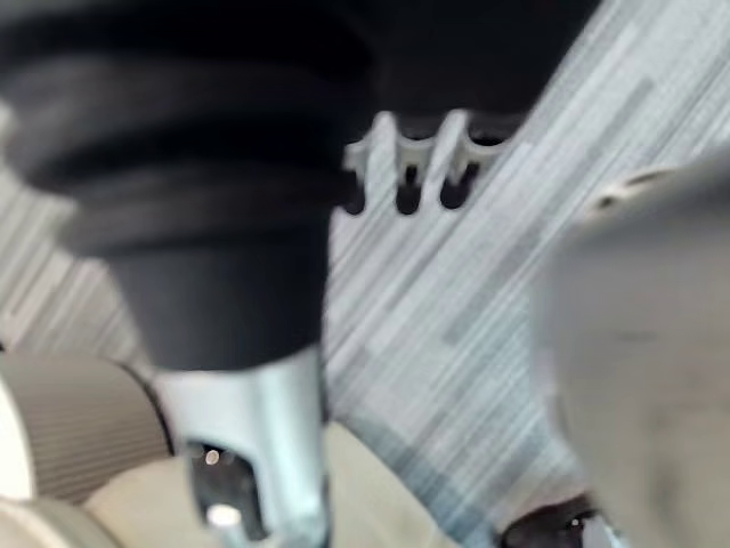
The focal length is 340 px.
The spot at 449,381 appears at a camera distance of 0.53 m.
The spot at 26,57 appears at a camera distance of 0.03 m.
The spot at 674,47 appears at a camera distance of 0.51 m.
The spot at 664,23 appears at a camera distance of 0.52 m.
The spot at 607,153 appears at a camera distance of 0.51 m.
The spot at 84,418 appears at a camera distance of 0.67 m.
